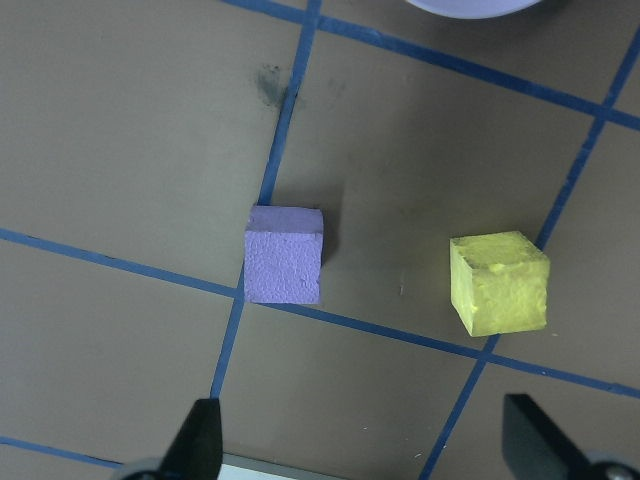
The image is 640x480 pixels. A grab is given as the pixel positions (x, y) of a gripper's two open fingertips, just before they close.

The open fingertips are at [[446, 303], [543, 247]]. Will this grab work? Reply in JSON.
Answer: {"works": true}

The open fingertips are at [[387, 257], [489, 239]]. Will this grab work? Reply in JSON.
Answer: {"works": false, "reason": "finger_hits_object"}

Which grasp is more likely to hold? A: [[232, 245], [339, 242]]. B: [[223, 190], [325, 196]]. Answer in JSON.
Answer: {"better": "A", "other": "misses"}

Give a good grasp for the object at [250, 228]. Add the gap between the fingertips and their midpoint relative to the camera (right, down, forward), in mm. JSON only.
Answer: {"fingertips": [[236, 249], [333, 254]], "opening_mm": 77, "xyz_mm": [-32, 12, 370]}

